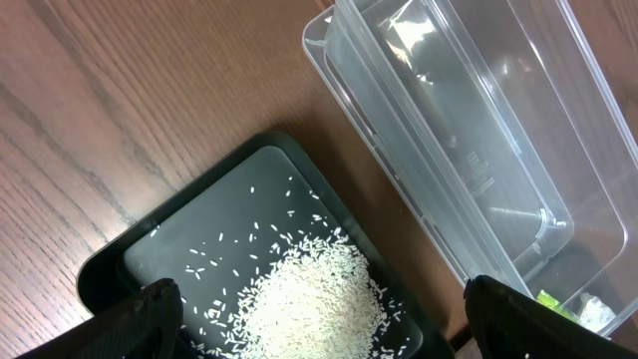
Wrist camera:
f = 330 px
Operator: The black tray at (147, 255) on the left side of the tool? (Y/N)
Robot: Y
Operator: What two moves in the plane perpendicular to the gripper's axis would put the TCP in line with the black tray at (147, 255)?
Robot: 0.14 meters left, 0.10 meters down
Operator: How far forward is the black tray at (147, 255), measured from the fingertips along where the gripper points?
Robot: 0.14 meters
